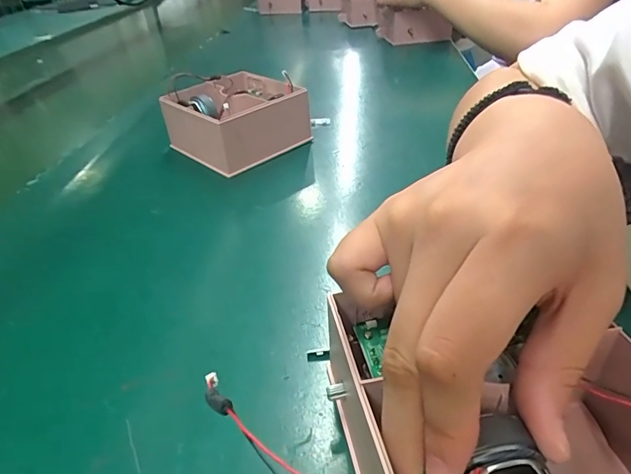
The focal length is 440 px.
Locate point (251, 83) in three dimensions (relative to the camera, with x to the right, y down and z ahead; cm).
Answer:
(-6.5, -15.6, 45.0)

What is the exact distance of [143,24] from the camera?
1085 millimetres

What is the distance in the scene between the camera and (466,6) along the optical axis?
72.4cm

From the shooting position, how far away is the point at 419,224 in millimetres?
136

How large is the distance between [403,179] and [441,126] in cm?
11.4

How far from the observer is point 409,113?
76.1cm

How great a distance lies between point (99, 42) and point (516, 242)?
49.62 inches

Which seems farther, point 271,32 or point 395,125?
point 271,32

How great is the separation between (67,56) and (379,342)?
1286 millimetres

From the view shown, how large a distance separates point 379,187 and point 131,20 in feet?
2.415

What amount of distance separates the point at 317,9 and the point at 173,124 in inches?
28.22

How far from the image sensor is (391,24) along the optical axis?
2.345 feet

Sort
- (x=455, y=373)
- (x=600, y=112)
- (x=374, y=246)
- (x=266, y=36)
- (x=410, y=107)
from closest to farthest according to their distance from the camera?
1. (x=455, y=373)
2. (x=374, y=246)
3. (x=600, y=112)
4. (x=410, y=107)
5. (x=266, y=36)

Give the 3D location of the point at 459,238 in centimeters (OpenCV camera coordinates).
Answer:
(4.1, 0.0, 12.4)

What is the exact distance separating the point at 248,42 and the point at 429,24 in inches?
15.36

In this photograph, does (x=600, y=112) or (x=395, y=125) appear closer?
(x=600, y=112)

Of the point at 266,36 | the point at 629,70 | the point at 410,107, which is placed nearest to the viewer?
the point at 629,70

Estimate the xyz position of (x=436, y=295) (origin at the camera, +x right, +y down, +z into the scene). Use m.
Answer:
(0.034, 0.016, 0.124)

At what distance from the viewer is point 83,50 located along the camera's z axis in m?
1.129

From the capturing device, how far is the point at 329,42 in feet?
3.206

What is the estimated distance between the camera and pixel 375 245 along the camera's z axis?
0.155 meters

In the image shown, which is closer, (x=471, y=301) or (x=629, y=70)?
(x=471, y=301)

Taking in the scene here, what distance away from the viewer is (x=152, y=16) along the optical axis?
3.464 feet
